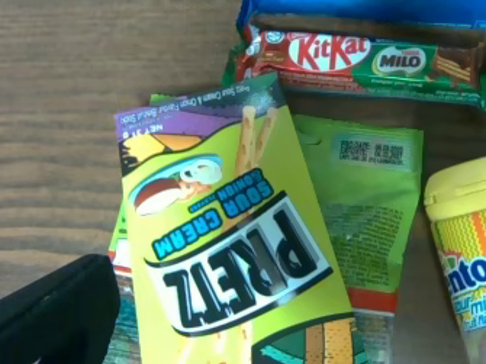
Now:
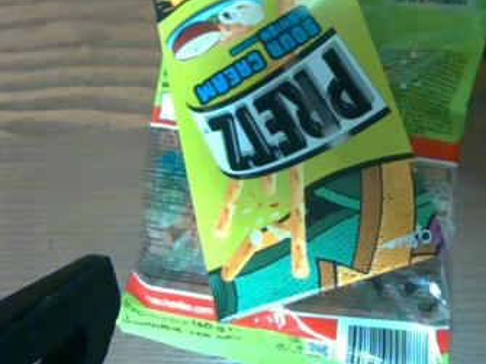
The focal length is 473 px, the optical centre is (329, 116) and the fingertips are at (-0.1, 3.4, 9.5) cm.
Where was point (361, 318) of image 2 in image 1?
out of view
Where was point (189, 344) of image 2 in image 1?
out of view
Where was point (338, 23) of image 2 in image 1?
[289, 187]
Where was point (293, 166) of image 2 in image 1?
[242, 323]
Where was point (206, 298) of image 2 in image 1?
out of view
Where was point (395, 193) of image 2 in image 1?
[335, 353]
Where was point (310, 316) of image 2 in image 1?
out of view
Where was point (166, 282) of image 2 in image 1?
out of view
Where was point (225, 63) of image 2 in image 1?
[183, 219]
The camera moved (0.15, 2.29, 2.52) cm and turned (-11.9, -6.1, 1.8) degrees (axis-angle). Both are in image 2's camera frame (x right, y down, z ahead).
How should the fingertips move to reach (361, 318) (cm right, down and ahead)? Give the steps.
Same point in image 1: out of view, so can't triangulate
Depth by eye: about 18.1 cm
Right of the camera = (x - centre x) * depth / focal length = (361 - 329) * 18.1 / 473 = 1.2 cm
Down from the camera = (y - centre y) * depth / focal length = (318 - 116) * 18.1 / 473 = 7.7 cm
From the fingertips = (right, down, depth) - fingertips = (1.2, 7.7, 18.1) - (-0.1, 3.4, 9.5) = (1.3, 4.3, 8.6) cm
Between the fingers? no
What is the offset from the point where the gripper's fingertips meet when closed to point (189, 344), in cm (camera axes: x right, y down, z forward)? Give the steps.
Same point in image 1: out of view, so can't triangulate
Depth by eye: about 19.3 cm
Right of the camera = (x - centre x) * depth / focal length = (189 - 329) * 19.3 / 473 = -5.7 cm
Down from the camera = (y - centre y) * depth / focal length = (344 - 116) * 19.3 / 473 = 9.3 cm
From the fingertips = (right, down, depth) - fingertips = (-5.7, 9.3, 19.3) - (-0.1, 3.4, 9.5) = (-5.6, 5.9, 9.8) cm
Between the fingers? no
